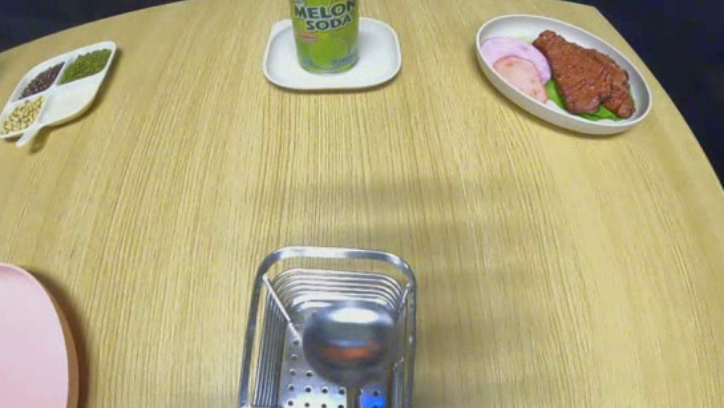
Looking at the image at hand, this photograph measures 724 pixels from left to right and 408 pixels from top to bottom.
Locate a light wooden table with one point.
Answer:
[532, 271]

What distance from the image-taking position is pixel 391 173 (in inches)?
13.85

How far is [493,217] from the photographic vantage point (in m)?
0.330

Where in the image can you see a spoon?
(351, 347)

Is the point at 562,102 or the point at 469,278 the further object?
the point at 562,102

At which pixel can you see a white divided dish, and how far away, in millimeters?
[69,96], 405 millimeters

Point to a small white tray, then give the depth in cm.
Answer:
(372, 69), 42.0 cm

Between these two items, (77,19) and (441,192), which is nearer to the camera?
(441,192)

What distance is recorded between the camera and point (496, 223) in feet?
1.074

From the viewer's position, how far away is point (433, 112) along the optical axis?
1.280ft

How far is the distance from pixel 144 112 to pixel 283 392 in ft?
1.129

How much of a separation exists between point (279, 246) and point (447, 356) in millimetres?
150

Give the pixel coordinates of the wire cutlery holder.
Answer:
[266,351]

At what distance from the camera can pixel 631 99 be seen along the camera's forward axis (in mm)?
379

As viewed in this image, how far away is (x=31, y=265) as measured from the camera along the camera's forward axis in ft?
1.007

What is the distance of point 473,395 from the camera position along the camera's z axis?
0.256 metres

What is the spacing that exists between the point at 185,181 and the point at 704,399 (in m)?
0.496

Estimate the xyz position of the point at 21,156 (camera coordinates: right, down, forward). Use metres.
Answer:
(-0.378, -0.079, 0.378)

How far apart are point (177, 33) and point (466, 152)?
15.67 inches

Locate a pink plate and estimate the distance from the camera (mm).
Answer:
(20,404), 228 mm

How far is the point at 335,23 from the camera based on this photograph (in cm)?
35.7

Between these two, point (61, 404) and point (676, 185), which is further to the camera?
point (676, 185)

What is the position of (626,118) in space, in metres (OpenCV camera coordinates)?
(0.264, -0.108, 0.376)
